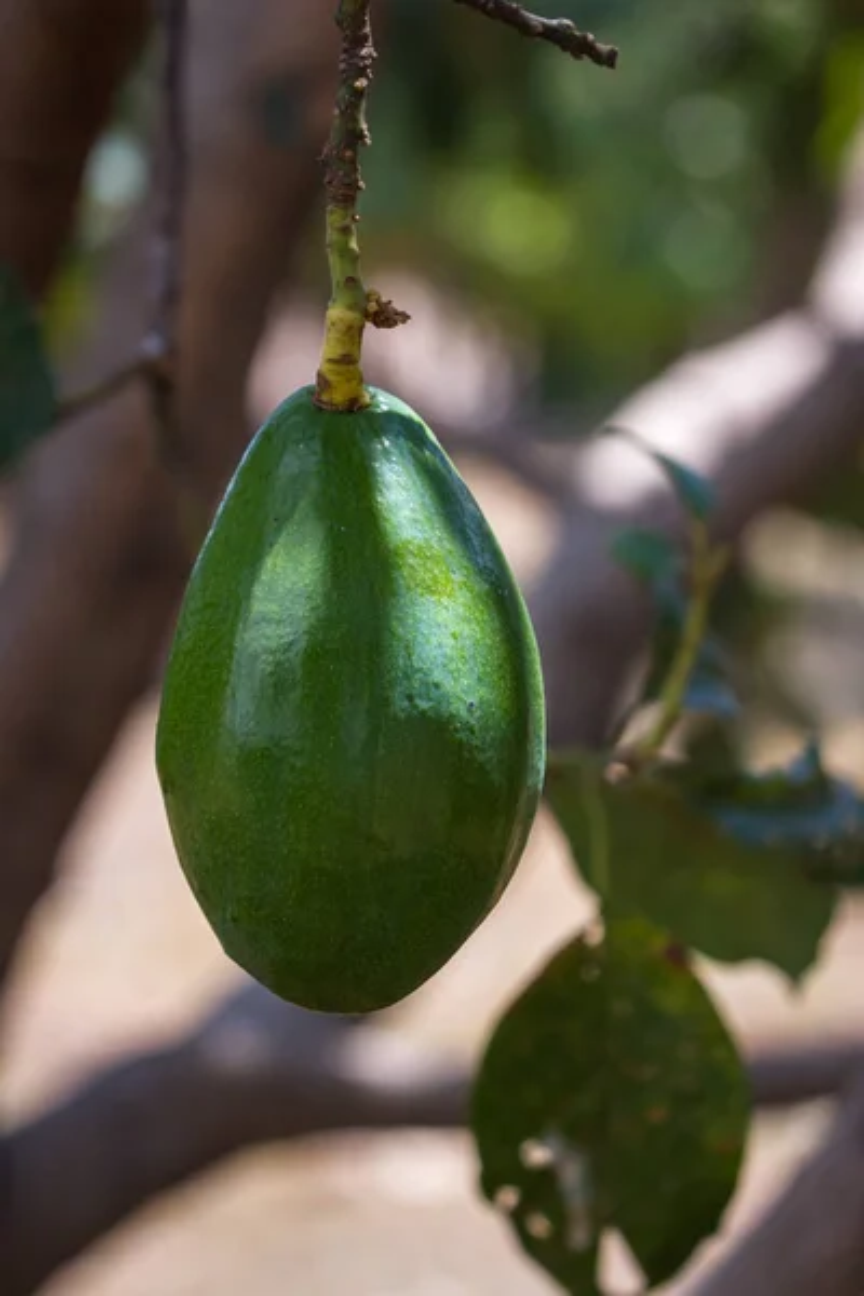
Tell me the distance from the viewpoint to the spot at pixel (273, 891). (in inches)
Around 20.5 inches.

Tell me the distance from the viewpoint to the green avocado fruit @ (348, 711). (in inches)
Around 20.3 inches.

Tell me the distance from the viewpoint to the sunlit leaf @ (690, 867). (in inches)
Around 28.3 inches.

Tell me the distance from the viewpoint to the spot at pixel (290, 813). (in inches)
Around 20.4 inches.

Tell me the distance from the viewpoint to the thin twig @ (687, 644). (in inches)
Around 28.3 inches.

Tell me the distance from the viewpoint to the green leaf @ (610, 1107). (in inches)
Around 27.4 inches.

